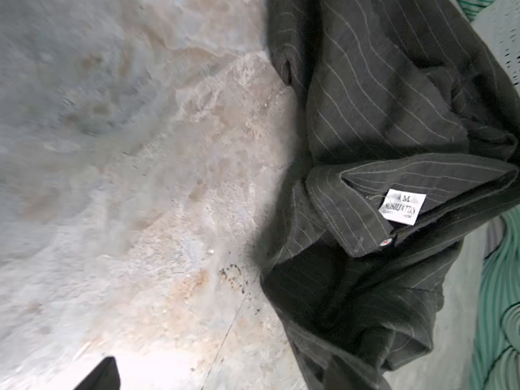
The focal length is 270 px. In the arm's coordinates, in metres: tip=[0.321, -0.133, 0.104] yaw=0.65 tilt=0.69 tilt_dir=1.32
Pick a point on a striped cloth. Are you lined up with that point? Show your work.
Striped cloth: pixel (418, 121)
Where the gripper would land, going straight down: (134, 284)
Offset right in the image ≈ 0.191 m
Offset up in the image ≈ 0.106 m
Image right, in the arm's axes = (cos(yaw), sin(yaw)) = (cos(0.65), sin(0.65)) = (0.796, 0.605)
Image up, in the arm's axes = (-sin(yaw), cos(yaw)) = (-0.605, 0.796)
Move = offset right × image right + offset up × image up = 0.191 × (0.796, 0.605) + 0.106 × (-0.605, 0.796) = (0.088, 0.200) m
Target = tip + move = (0.321, -0.133) + (0.088, 0.200) = (0.409, 0.067) m
Distance to move = √(0.088² + 0.200²) = 0.219 m
Lined up (within 0.02 m)? 0.219 ≥ 0.02, so no
